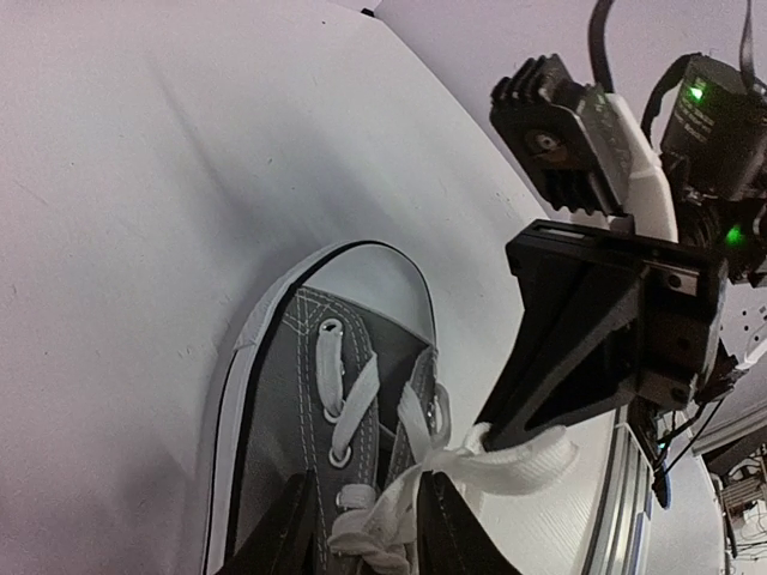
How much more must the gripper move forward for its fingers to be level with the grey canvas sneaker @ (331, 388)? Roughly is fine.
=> Approximately 0.06 metres
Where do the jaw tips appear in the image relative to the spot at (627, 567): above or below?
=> Above
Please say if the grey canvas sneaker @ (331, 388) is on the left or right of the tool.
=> Left
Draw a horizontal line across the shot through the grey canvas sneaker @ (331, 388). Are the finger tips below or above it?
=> Below
